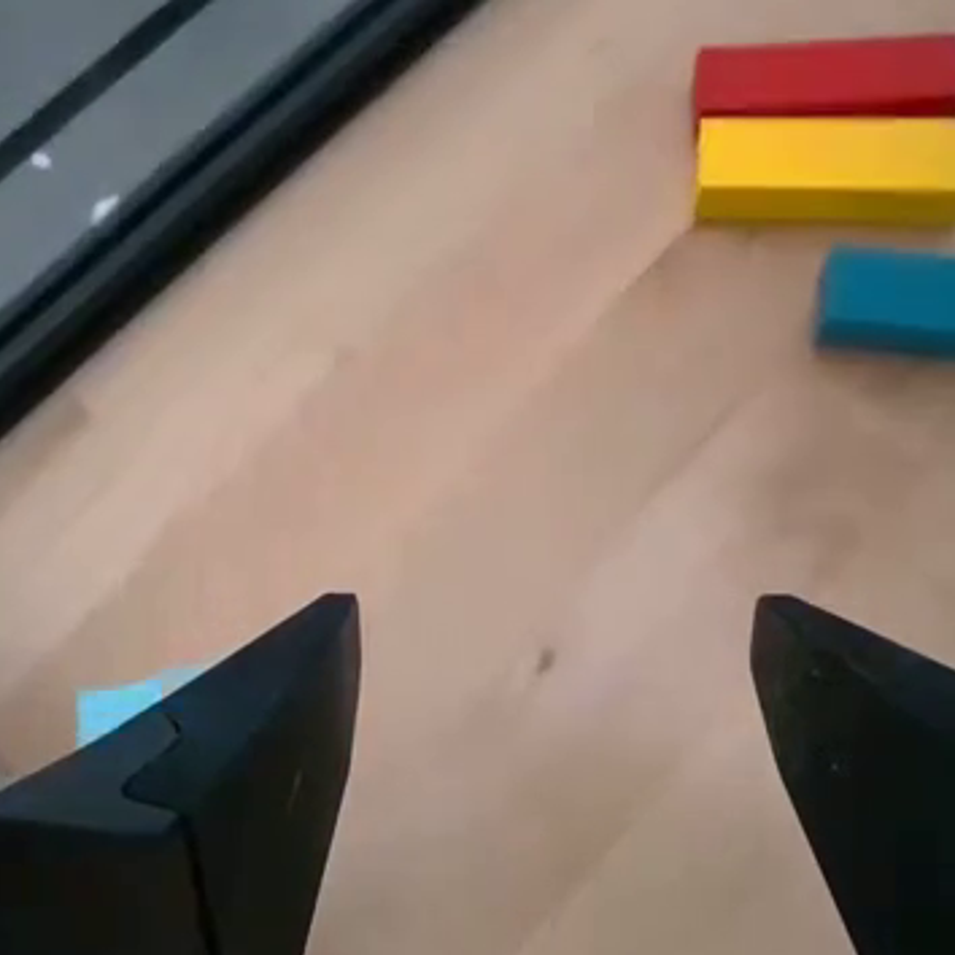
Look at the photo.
> Would you say the red bar at pixel x=880, y=76 or the yellow bar at pixel x=791, y=171 is farther from the gripper's fingertips?
red bar
> If the gripper's fingertips can go 3 inches, is the teal block at pixel x=929, y=306 close enough to reach in a straight line? (Y/N)
N
